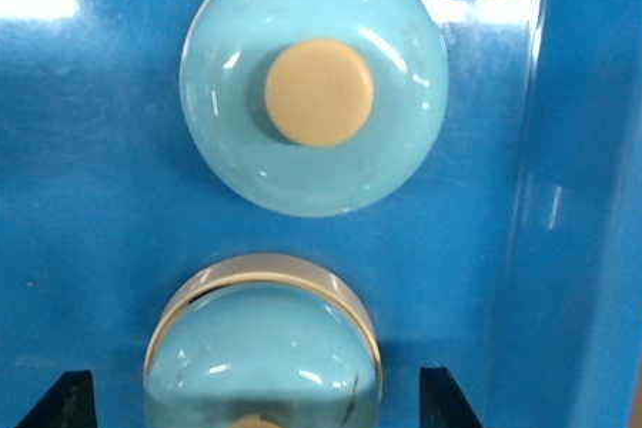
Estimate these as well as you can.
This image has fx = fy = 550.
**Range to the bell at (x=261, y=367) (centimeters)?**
Around 12.3 cm.

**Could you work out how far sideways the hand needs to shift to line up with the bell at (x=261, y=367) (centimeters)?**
From here, 0.4 cm right.

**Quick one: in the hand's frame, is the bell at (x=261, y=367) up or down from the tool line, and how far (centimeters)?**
You need 2.2 cm up.

